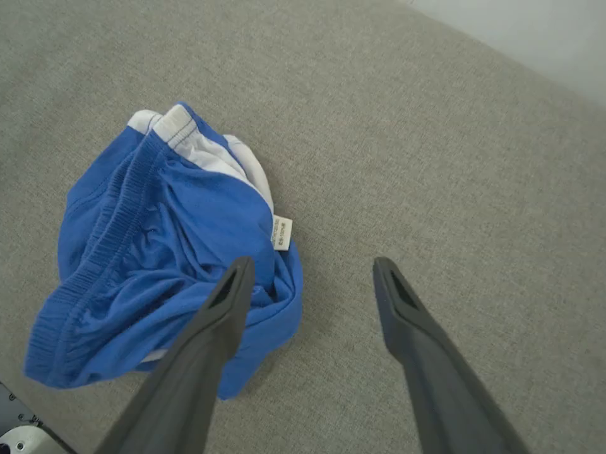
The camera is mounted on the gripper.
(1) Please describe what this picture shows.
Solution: The picture shows a crumpled blue and white fabric item lying on a plain greyish surface, with two dark gripper fingers reaching in from the bottom edge.
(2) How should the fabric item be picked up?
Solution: It should be pinched firmly by a raised fold and lifted gently.
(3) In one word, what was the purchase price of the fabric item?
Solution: Unknown
(4) I want to know how far the point at (151, 51) is from the stretchy waistband at (101, 251). A rough figure will do.
Solution: About 196 millimeters apart.
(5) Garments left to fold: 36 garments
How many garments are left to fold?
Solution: There are 36 garments left to fold.
(6) For this image, determine the depth of the stretchy waistband at (101, 251). A rough figure will do.
Solution: Roughly 185 millimeters.
(7) camera to the point at (499, 319) distance pls
A rough figure will do.
Solution: Approximately 211 millimeters.
(8) closest to cam between the small white label at (283, 232) and the point at (187, 385)?
Solution: It's the point at (187, 385).
